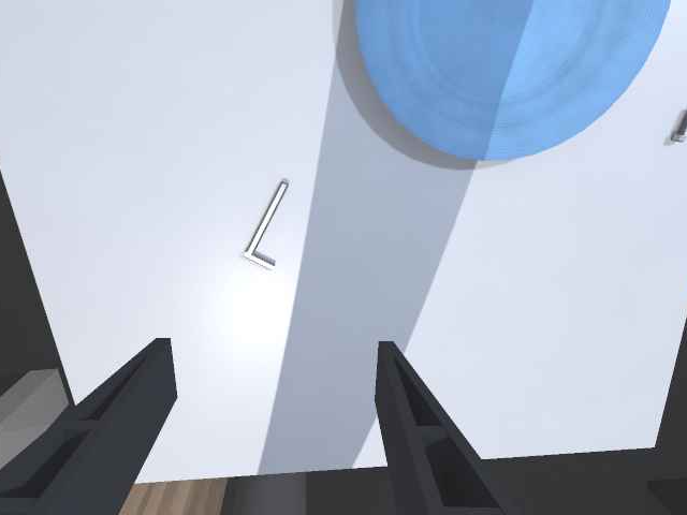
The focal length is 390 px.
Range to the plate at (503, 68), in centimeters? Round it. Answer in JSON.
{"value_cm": 31}

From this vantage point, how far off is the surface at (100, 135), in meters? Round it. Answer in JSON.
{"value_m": 0.30}

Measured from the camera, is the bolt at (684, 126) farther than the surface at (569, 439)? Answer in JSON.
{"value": false}

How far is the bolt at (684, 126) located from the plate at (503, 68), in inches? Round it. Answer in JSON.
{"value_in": 6}

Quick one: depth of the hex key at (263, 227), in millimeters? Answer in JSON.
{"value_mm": 326}

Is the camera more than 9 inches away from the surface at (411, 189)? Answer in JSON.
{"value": true}

